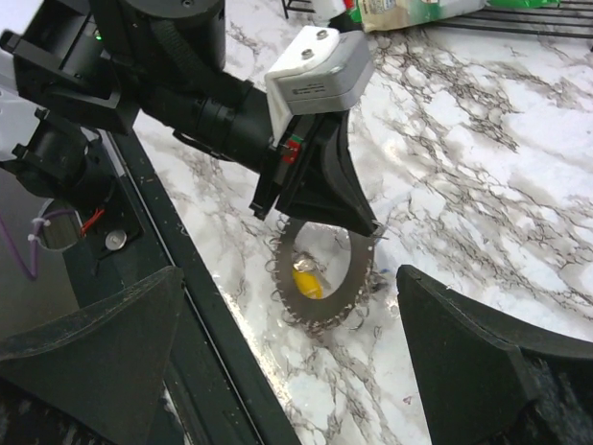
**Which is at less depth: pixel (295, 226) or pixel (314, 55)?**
Pixel (314, 55)

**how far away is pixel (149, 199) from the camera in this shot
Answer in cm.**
52.3 centimeters

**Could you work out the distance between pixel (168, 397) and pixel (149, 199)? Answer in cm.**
25.8 centimeters

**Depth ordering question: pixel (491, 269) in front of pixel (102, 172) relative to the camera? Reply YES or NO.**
YES

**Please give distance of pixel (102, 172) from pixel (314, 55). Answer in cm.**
42.2 centimeters

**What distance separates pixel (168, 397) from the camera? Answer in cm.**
40.4 centimeters

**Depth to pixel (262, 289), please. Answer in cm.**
43.3 centimeters

